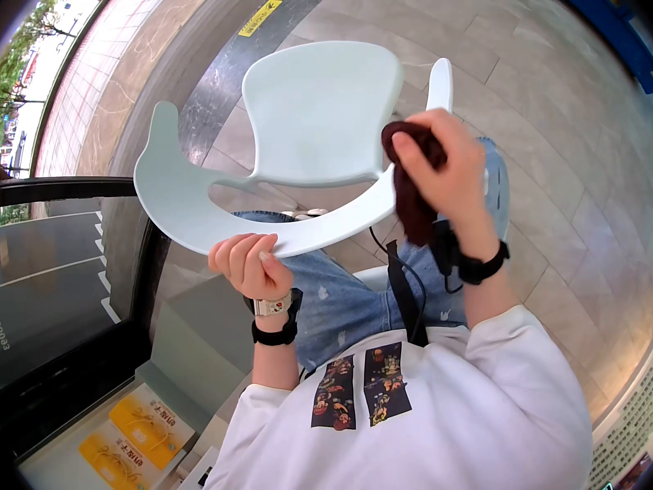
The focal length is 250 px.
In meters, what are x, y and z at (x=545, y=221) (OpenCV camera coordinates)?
(0.980, -0.111, 0.800)

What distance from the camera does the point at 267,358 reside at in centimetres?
32.5

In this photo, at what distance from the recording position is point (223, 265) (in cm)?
23.2

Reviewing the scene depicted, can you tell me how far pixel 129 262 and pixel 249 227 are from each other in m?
1.611

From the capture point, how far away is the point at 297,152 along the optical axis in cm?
51.5

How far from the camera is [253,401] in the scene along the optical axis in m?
0.311

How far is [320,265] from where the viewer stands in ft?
1.639

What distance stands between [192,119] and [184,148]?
0.169 m

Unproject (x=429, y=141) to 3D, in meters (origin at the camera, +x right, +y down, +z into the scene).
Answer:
(0.083, -0.084, 0.178)

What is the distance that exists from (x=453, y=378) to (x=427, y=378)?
0.030 m

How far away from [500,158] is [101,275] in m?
3.111

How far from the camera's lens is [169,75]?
1.362 metres

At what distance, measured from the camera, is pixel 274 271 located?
23.3cm

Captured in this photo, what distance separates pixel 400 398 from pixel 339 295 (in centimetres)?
24.8

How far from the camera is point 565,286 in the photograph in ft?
2.710

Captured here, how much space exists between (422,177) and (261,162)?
1.470ft

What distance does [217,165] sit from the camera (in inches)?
41.75

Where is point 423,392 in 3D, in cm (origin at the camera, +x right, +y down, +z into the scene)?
(10.0, 15.2, 21.3)
